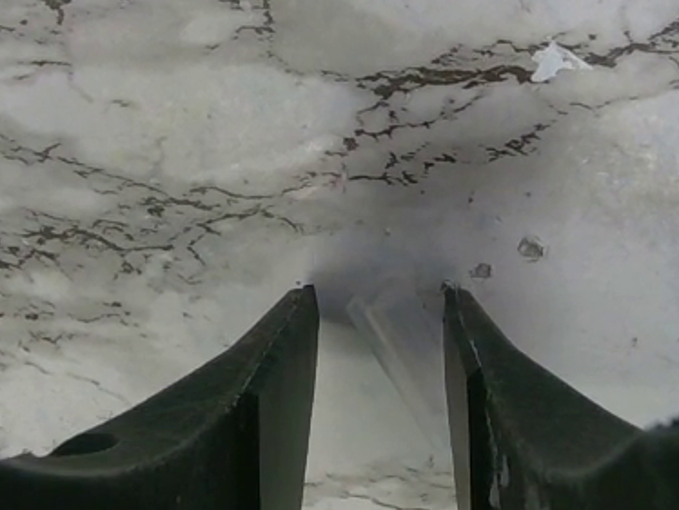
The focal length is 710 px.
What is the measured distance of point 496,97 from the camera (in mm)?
129

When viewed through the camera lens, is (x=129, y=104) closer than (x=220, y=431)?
No

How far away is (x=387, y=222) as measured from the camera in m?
0.145

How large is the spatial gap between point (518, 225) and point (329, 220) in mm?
38

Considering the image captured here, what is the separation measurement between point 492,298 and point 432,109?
1.68 inches

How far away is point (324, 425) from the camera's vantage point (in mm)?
173

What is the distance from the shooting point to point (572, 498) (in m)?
0.044

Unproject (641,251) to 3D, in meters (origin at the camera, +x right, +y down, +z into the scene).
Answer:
(0.060, -0.001, 0.137)

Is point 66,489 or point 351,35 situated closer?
point 66,489

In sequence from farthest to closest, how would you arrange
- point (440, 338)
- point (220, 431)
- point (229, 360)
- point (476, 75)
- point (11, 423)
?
point (11, 423), point (440, 338), point (476, 75), point (229, 360), point (220, 431)

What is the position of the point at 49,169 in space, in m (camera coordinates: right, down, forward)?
(-0.060, -0.018, 0.154)

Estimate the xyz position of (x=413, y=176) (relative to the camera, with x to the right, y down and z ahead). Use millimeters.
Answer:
(15, -15, 139)

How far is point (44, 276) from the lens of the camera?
0.548 feet

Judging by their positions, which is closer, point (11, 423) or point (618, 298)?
point (618, 298)

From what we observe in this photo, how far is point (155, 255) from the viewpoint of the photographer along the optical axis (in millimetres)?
159

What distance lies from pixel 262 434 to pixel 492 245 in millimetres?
68

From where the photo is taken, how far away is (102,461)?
66 millimetres

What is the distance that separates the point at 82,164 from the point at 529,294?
3.80 inches

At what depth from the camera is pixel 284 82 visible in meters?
0.135

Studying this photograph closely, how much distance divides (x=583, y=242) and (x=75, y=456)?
10.3cm

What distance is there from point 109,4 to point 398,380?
3.86 inches

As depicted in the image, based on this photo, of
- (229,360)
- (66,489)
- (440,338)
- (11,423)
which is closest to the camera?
(66,489)

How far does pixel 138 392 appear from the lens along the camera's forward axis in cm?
17.8
